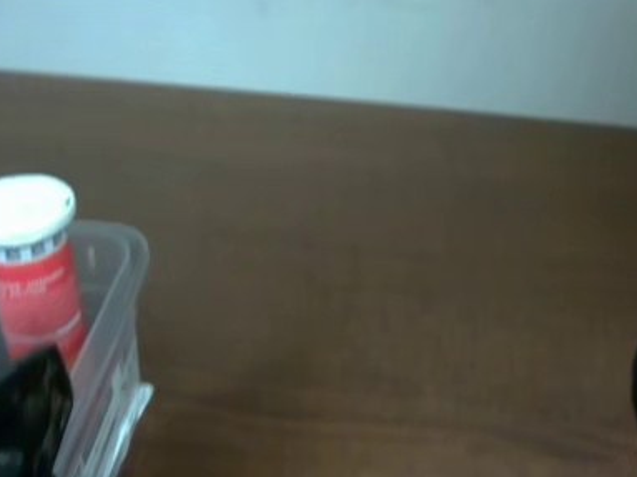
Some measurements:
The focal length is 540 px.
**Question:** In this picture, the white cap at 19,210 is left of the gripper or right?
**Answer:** left

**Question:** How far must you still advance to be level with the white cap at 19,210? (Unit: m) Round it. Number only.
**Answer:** 0.08

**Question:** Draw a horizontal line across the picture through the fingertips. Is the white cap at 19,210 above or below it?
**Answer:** above

